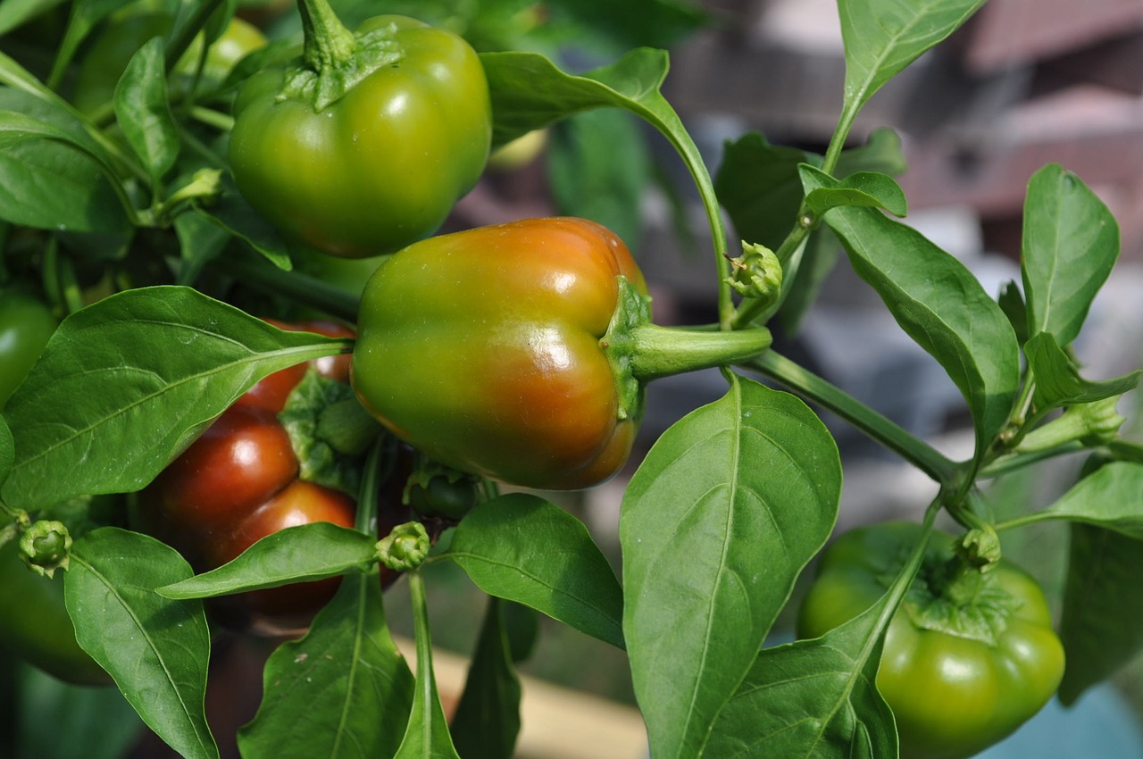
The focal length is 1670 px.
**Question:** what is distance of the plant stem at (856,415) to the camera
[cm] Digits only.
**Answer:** 39.8

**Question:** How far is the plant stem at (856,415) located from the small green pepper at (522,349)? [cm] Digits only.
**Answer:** 8.5

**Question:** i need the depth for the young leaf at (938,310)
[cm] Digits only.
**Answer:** 38.7

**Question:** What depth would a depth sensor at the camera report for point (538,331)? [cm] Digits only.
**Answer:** 37.0

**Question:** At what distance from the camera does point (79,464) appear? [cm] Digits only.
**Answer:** 38.0

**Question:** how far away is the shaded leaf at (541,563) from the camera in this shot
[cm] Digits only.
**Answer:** 37.7

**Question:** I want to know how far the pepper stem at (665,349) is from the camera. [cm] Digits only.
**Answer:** 37.8

